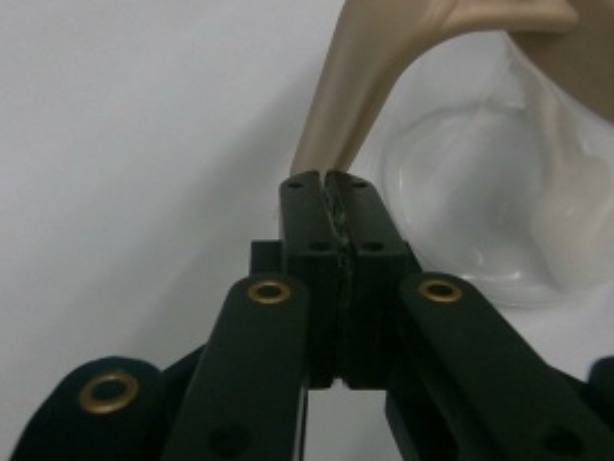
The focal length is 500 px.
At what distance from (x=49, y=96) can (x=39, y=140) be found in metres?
0.018

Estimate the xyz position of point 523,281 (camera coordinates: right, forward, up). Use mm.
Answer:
(66, 154, -16)

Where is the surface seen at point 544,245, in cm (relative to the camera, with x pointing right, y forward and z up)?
(7.6, 16.1, -0.5)

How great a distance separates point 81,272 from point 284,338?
0.091 meters

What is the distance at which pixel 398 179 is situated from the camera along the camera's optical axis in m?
0.164

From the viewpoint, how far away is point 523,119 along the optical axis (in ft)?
0.606

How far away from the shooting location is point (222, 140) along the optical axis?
0.528 feet

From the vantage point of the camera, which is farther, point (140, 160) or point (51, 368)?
point (140, 160)

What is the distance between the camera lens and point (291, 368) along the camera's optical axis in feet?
0.201

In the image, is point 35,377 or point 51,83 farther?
point 51,83

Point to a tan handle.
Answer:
(375, 62)

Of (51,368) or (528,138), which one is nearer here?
(51,368)

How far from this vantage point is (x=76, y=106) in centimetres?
15.8

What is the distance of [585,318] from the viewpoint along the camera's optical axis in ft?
0.501

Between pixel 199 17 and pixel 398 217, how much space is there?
10.7cm

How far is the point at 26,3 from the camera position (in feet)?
0.574

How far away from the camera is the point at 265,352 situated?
64 mm

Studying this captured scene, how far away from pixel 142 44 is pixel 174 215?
0.071 meters
